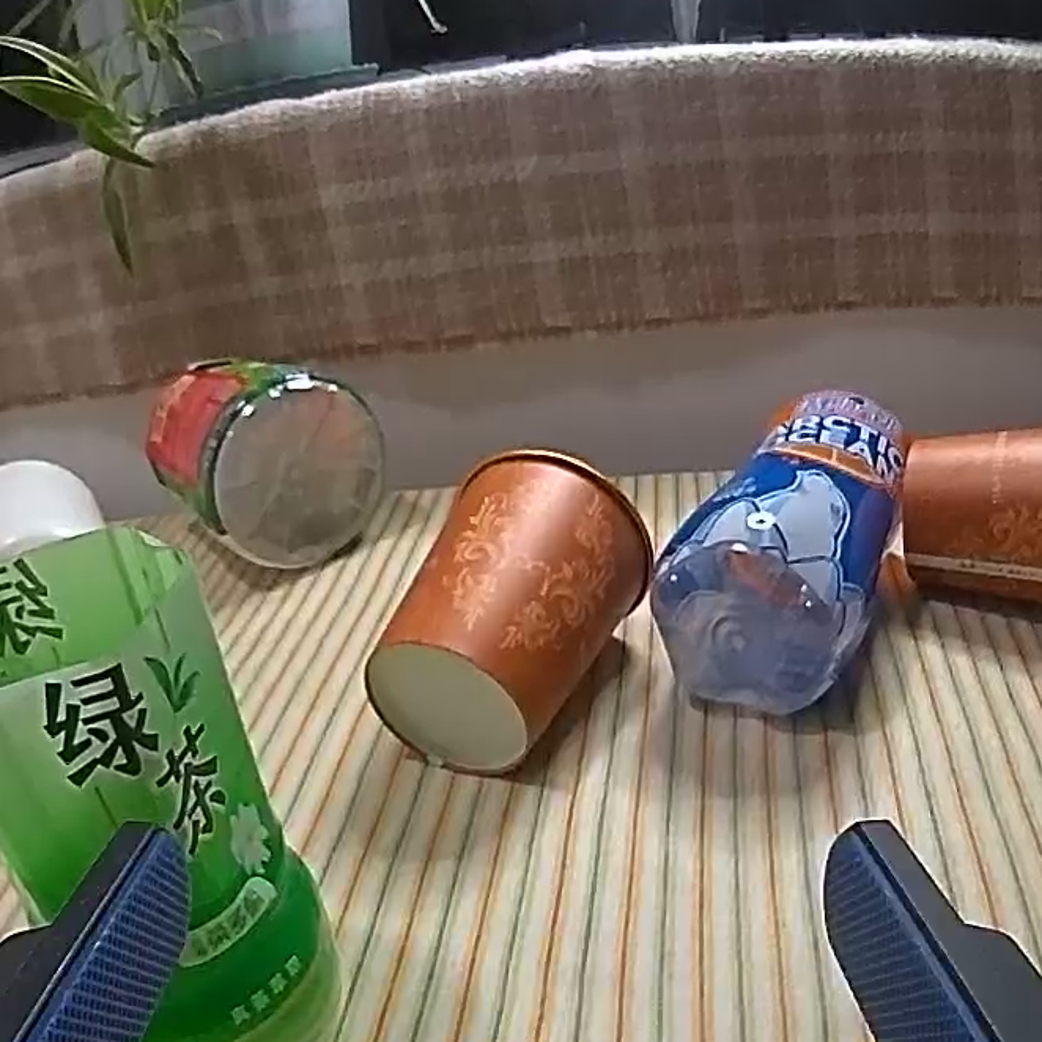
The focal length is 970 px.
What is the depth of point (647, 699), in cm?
30.5
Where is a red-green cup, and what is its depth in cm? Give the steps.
Position in the image: (276, 465)
Edge pixels: (204, 522), (340, 383)
Size in the image = sqrt((340 - 204)^2 + (522 - 383)^2) = 194 px
Actual size ≈ 8.0 cm
Distance = focal length * actual size / size in the image = 970 * 8.0 / 194 = 40.0 cm
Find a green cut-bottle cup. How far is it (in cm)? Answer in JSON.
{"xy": [118, 772], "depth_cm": 14.8}
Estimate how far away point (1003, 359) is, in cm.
44.1
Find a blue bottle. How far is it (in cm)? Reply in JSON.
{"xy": [779, 567], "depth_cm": 26.0}
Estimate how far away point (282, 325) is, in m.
0.476
